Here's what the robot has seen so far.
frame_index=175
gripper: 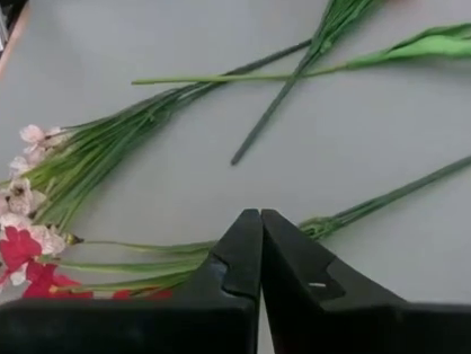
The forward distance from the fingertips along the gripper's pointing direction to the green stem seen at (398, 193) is 0.11 m.
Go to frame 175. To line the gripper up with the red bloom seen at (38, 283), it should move 0.11 m left and 0.07 m down.
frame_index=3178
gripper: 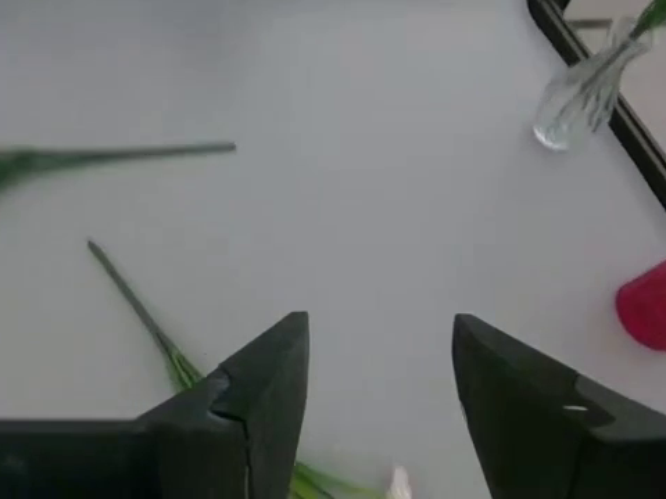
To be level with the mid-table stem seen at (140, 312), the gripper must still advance 0.16 m.
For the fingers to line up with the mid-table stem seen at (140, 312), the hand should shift 0.14 m left.
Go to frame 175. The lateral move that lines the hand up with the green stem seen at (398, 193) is 0.10 m right.
